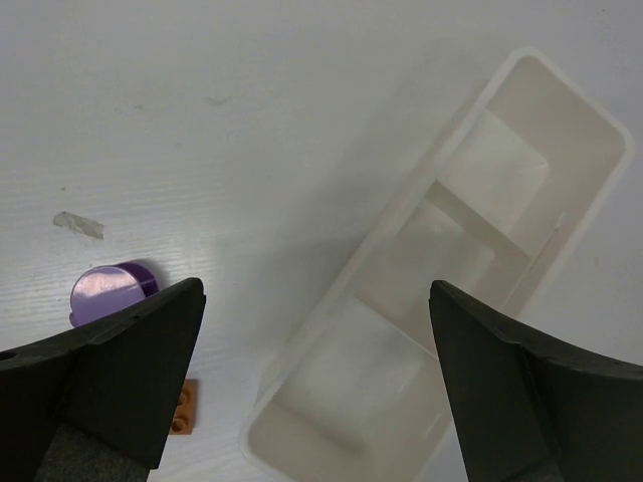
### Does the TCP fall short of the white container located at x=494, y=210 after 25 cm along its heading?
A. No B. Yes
A.

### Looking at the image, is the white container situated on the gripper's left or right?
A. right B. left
A.

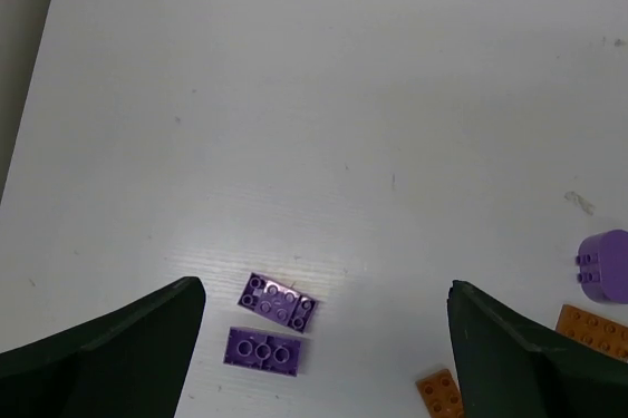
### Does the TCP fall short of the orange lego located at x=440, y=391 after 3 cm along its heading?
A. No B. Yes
B.

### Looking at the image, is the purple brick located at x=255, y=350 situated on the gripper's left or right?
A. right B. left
B.

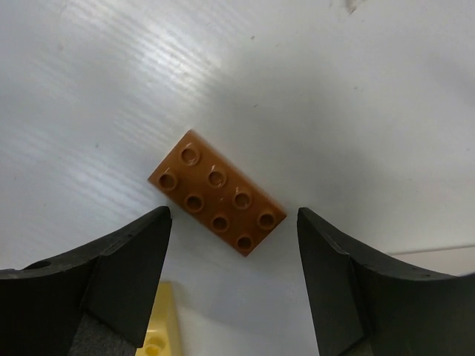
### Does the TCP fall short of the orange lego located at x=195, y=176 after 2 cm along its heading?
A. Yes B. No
B.

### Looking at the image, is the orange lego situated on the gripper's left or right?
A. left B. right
A.

